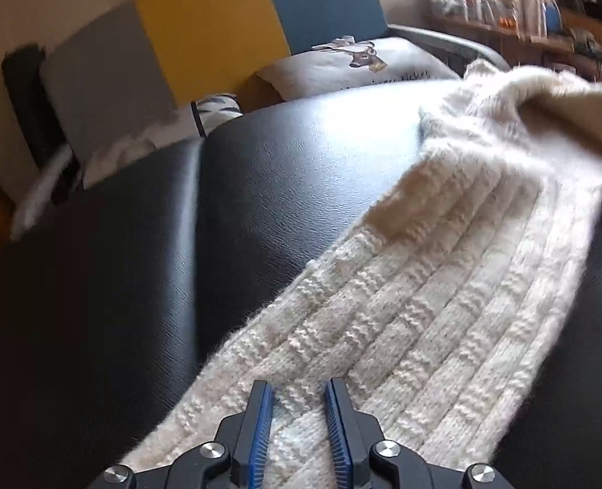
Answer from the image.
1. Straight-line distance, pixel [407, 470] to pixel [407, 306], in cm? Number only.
8.0
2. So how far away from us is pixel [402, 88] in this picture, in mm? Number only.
366
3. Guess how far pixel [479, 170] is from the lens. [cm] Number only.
17.1
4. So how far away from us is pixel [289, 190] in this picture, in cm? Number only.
24.7
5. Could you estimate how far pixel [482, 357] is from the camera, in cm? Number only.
11.4
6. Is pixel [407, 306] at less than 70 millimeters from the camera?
No.
